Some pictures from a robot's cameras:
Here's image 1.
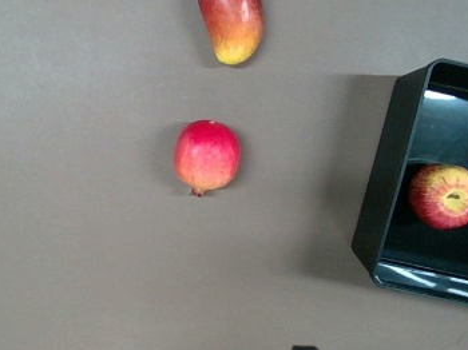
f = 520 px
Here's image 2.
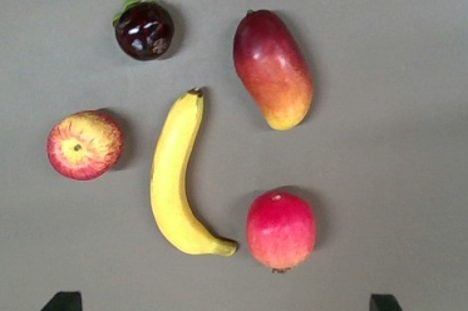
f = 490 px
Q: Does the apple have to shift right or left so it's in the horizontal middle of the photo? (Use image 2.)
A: Right.
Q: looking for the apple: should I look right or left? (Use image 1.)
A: Right.
